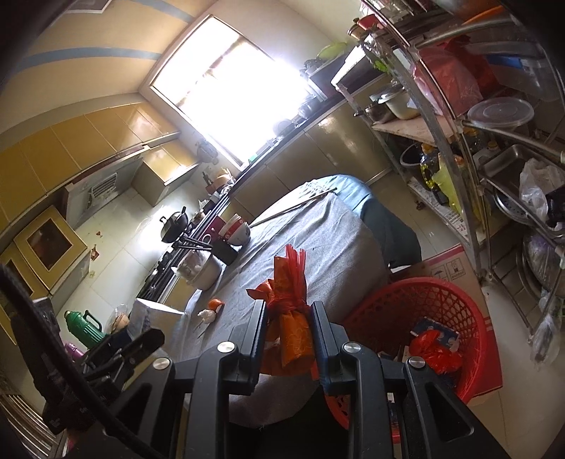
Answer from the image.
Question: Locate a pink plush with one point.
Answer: I can't see the pink plush here.

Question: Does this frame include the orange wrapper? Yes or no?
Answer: yes

